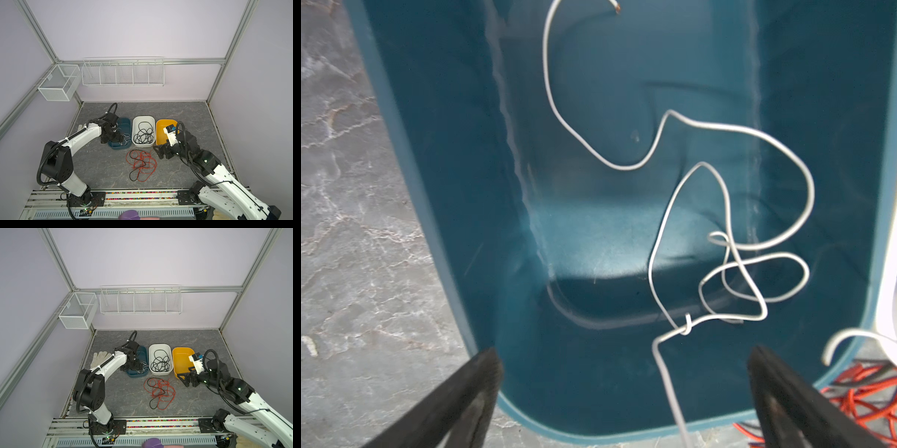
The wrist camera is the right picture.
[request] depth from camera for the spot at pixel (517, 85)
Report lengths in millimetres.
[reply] 133 millimetres
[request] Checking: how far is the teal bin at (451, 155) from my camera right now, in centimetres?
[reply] 10.0 centimetres
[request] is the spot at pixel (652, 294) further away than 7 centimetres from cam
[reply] Yes
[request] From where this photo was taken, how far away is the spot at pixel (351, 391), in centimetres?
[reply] 19.4 centimetres
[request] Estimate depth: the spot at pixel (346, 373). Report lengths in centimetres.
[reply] 19.0 centimetres
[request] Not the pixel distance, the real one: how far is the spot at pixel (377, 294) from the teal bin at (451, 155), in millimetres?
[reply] 131 millimetres
